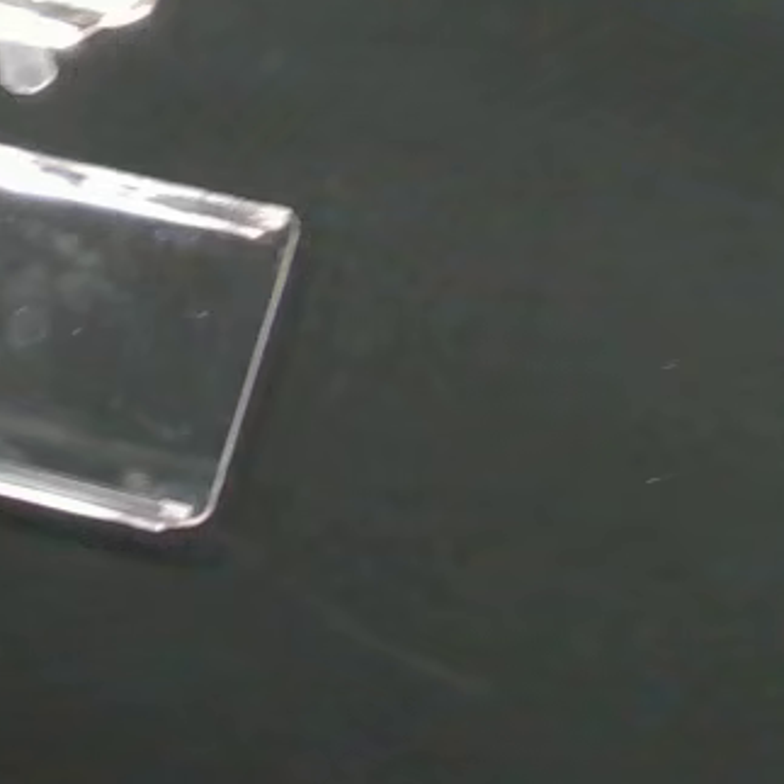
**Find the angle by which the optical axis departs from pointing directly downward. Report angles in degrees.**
27°.

